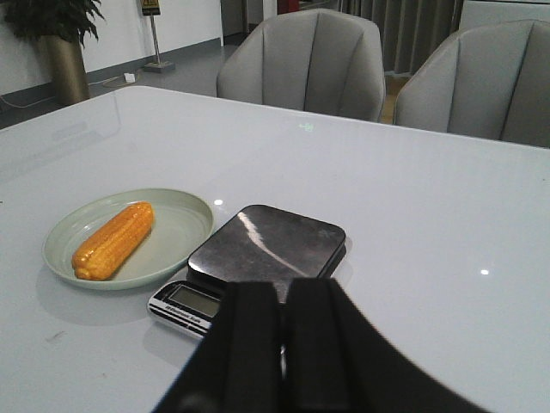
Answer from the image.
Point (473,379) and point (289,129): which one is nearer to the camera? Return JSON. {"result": "point (473,379)"}
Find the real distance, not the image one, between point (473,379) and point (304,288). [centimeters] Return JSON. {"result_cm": 32.8}
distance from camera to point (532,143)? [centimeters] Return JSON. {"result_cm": 97.5}
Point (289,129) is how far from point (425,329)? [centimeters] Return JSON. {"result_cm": 53.5}
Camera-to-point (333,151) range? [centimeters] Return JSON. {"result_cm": 76.1}
